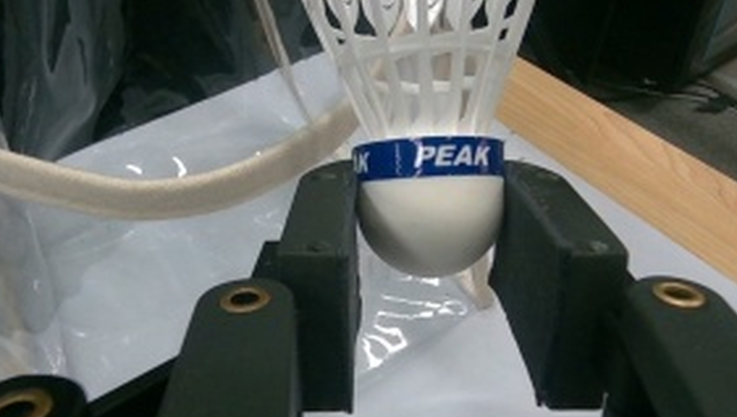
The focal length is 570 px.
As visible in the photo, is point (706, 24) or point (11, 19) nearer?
point (11, 19)

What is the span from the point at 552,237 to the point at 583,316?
0.01 metres

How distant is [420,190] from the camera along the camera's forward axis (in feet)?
0.32

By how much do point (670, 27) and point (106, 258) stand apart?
4.908 ft

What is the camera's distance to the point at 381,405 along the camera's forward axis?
0.29 metres

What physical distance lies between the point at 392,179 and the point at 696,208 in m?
0.37

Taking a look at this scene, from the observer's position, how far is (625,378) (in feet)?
0.24

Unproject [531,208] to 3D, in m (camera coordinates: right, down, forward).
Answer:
(0.026, 0.000, 0.090)

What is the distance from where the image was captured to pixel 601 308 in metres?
0.08

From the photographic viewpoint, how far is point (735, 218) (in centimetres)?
38.1

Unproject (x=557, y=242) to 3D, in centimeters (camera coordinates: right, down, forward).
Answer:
(2.7, 0.5, 7.9)

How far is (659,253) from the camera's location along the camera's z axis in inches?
13.44

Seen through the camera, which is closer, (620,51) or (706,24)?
(706,24)

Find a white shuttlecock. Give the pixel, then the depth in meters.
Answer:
(426, 79), 0.097 meters

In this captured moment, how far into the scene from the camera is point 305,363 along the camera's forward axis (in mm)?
80

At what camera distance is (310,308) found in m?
0.08

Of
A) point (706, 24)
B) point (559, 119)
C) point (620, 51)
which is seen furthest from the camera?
point (620, 51)
